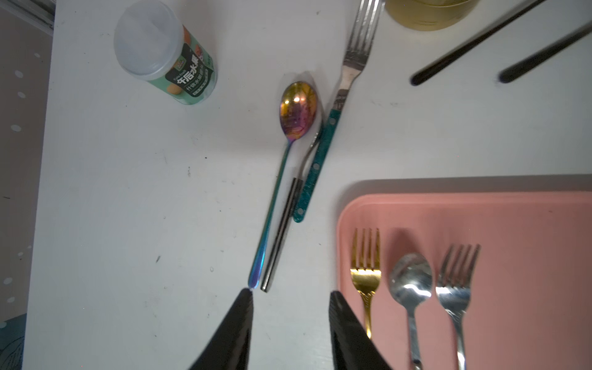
Query: Is the iridescent spoon at pixel (298,110) less than 28 cm away from the gripper tips or not?
[A] Yes
[B] No
Result: A
Query: Does aligning the hand with the black-handled fork at pixel (282,231) involve moving right?
[A] No
[B] Yes
Result: A
Query: How far off is the pink tray at pixel (512,224) from the hand's fingertips?
[A] 4.6 cm
[B] 9.9 cm
[C] 21.4 cm
Result: C
Query: How far forward until the jaws are level with the black-handled fork at pixel (282,231)?
[A] 11.2 cm
[B] 5.2 cm
Result: A
Query: Relative to my fingertips, how far to the side is the teal-handled fork at pixel (317,160)?
[A] left by 2.5 cm
[B] right by 2.5 cm
Result: B
Query: What's the remaining forward stroke to the teal-handled fork at pixel (317,160)?
[A] 20.6 cm
[B] 13.7 cm
Result: B
